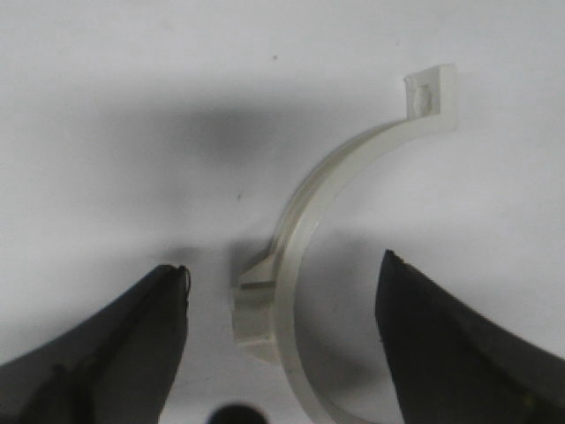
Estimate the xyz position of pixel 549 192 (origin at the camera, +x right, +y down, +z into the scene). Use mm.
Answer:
(106, 0, 174)

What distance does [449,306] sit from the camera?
9.0 cm

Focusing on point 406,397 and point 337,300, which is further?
point 337,300

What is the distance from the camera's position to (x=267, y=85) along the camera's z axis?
0.477 feet

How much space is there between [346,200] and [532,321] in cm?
9.5

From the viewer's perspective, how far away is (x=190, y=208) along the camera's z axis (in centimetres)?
14.2

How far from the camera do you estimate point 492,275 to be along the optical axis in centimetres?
17.0

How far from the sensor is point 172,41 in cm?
13.8

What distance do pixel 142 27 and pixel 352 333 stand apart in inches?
4.91

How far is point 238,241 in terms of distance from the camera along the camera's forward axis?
14.7 cm

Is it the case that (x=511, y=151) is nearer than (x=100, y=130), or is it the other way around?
(x=100, y=130)

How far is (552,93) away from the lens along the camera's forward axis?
0.562 feet

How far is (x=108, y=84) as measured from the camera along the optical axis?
13.4 centimetres

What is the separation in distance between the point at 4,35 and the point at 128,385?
10.7 centimetres

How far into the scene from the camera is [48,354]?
0.236 feet

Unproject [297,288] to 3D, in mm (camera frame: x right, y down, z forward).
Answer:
(5, 34, 151)

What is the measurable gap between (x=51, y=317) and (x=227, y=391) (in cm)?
6.2

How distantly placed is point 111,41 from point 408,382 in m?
0.13

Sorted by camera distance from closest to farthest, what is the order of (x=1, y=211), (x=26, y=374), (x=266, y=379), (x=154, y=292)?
(x=26, y=374), (x=154, y=292), (x=1, y=211), (x=266, y=379)

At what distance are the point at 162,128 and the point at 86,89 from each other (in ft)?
0.08

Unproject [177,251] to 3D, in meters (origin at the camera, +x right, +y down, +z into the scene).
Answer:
(-0.035, 0.019, 0.142)

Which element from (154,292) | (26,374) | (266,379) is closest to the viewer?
(26,374)

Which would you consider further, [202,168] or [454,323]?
[202,168]
